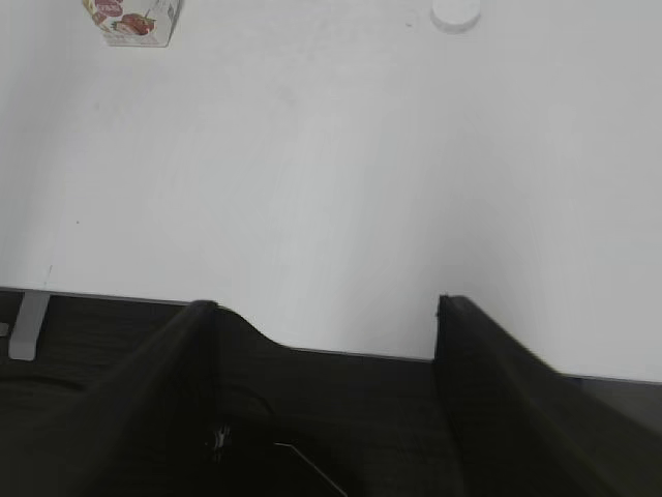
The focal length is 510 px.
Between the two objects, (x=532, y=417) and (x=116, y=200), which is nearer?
(x=532, y=417)

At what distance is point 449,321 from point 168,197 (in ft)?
1.04

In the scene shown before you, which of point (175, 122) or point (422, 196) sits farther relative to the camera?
point (175, 122)

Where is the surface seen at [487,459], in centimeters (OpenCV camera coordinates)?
(2.7, 4.1, 9.1)

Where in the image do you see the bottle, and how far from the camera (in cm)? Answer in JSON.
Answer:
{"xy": [132, 24], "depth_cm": 40.5}

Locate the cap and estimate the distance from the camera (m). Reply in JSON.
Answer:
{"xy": [456, 16], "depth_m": 0.410}

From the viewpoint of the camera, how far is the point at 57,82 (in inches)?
16.96

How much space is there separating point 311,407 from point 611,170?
83.0cm

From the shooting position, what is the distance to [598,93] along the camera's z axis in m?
0.38

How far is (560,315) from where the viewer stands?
32.8cm

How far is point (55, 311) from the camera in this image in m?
1.15

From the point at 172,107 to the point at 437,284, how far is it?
9.90 inches

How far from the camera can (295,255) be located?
35.9 centimetres

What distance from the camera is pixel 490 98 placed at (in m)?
0.39

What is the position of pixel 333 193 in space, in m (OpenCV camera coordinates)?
(0.000, -0.027, 0.372)

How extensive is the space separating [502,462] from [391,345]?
0.821ft

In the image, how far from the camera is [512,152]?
36.9cm

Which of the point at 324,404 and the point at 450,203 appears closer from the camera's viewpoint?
the point at 450,203

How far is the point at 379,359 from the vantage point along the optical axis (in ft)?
1.12
